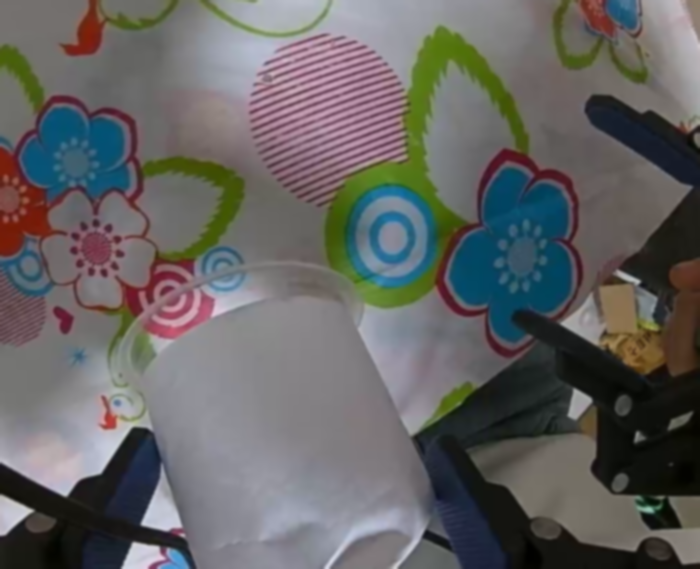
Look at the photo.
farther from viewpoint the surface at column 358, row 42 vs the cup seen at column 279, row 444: the surface at column 358, row 42
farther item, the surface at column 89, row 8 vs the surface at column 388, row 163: the surface at column 388, row 163
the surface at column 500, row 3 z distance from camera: 14.6 cm
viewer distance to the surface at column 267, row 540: 7.4 cm
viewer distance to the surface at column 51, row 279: 12.6 cm
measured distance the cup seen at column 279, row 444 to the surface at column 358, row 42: 13.0 cm
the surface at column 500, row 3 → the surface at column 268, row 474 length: 18.8 cm
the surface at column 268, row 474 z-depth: 8.1 cm
